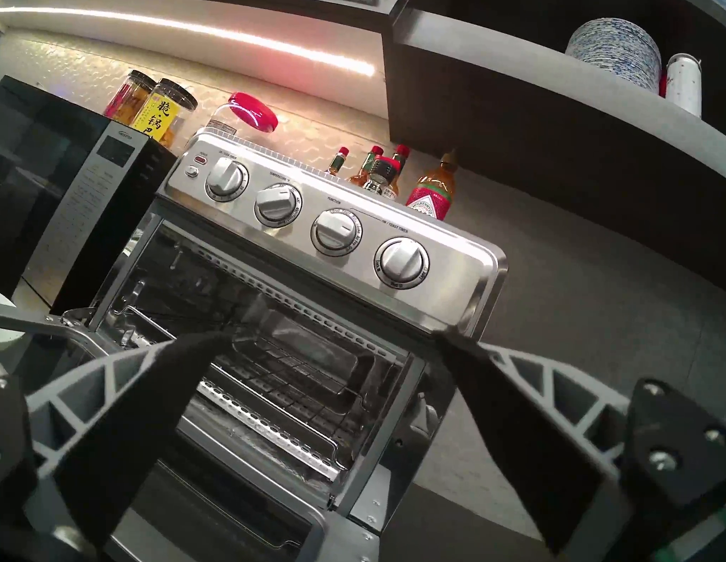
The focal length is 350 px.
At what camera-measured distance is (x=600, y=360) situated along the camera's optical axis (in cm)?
65.5

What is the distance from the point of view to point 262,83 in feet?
2.651

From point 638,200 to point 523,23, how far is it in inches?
18.50

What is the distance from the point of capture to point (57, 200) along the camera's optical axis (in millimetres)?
379

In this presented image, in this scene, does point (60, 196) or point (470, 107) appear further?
point (470, 107)

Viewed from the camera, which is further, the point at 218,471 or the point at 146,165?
the point at 146,165

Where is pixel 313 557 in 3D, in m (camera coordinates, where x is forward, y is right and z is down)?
(0.224, -0.031, 0.194)

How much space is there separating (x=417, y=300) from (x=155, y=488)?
31.3 centimetres

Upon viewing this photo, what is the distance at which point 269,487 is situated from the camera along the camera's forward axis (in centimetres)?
29.2

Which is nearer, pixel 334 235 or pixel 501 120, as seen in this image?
pixel 334 235

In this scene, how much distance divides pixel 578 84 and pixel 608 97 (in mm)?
45

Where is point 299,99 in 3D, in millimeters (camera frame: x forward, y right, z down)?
(793, -151, -446)

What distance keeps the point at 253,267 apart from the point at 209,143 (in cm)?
16.2

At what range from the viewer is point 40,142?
40.5 cm

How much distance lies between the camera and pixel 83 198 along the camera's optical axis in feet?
1.224

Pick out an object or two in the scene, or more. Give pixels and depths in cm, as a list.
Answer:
- rack (302,374): 36.2 cm

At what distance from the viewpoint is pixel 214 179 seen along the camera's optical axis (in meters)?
0.355

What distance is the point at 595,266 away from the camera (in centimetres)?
68.1
